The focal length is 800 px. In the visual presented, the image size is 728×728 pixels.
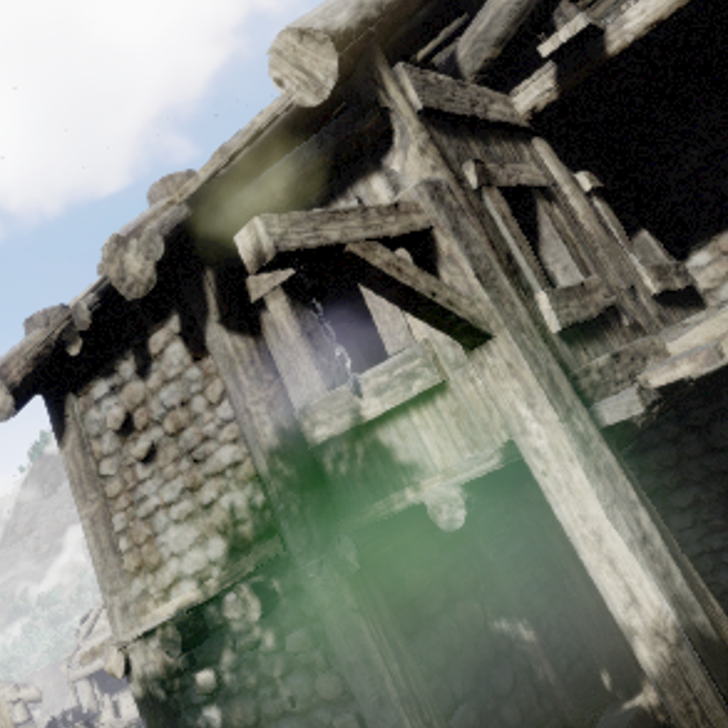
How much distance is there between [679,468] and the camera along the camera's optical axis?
9723 millimetres

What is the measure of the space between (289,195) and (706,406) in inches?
223

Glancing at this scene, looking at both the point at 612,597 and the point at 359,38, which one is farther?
the point at 359,38

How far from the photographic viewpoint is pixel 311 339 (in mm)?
6613

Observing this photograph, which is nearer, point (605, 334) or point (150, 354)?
point (605, 334)

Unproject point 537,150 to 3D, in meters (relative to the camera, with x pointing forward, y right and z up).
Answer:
(7.71, 1.65, 2.09)

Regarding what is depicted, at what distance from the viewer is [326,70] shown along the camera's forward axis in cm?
529

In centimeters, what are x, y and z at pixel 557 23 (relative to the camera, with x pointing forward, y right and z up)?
(1185, 289, 517)

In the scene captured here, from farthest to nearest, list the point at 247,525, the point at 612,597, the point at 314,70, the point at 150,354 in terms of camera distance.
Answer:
the point at 150,354 → the point at 247,525 → the point at 314,70 → the point at 612,597

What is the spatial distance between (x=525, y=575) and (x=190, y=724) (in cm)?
682

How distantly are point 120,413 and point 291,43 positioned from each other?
4081 millimetres

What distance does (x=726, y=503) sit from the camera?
375 inches

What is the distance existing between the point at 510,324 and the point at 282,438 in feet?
9.48

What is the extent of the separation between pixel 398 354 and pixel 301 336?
97cm

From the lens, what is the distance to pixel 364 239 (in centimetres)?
375

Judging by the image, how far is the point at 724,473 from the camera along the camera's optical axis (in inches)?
373

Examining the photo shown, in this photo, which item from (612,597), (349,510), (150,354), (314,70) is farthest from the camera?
(150,354)

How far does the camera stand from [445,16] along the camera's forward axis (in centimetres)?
1032

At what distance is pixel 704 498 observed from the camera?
9.58 m

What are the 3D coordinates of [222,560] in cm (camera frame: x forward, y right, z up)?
(715, -128, -169)

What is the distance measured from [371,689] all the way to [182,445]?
2.63 meters

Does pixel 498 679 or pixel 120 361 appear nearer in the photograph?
pixel 498 679

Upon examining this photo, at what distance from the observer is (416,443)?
6.07 m
